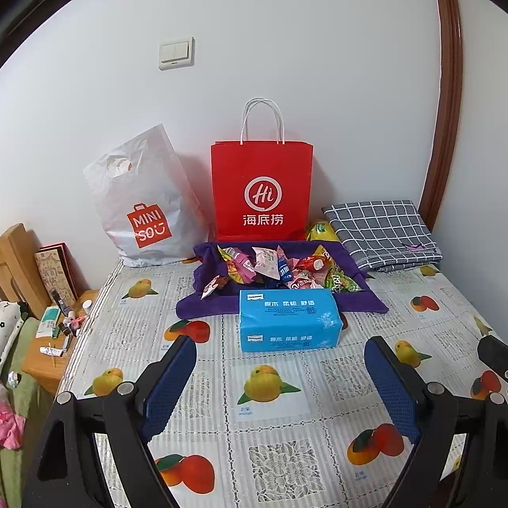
> In an upside-down mirrored copy of this picture, flipped only top to bottom, which half holds the white plastic bag at (145, 201): right or left?
left
> Suppose a life-size photo of the red paper bag at (261, 180) is scaled to the real-world size of the blue tissue pack at (279, 320). Does it get reduced?
yes
> The white plastic bag at (145, 201) gets reached by a sideways scan starting at the image centre if the scan goes which way, right or left?
left
> Should a claim that the red paper bag at (261, 180) takes up less space than the blue tissue pack at (279, 320) be corrected?
yes
